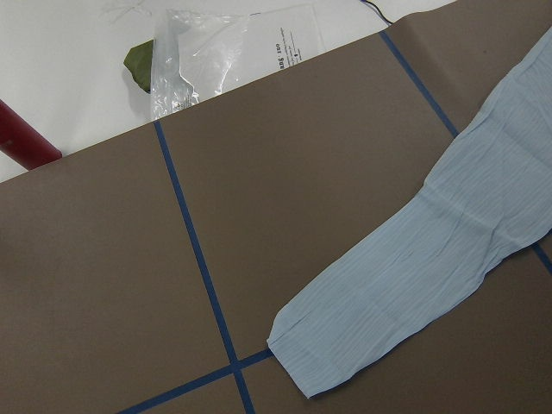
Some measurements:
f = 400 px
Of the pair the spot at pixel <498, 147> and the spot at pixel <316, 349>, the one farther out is the spot at pixel <498, 147>.
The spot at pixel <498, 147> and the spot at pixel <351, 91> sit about 22.6 centimetres from each other.
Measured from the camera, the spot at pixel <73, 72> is 85.1 centimetres away.
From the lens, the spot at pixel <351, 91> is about 62.7 centimetres away.
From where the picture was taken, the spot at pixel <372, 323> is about 48.7 centimetres away.
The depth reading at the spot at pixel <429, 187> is 54.8 centimetres.
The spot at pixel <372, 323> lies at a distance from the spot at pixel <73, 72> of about 78.5 centimetres.
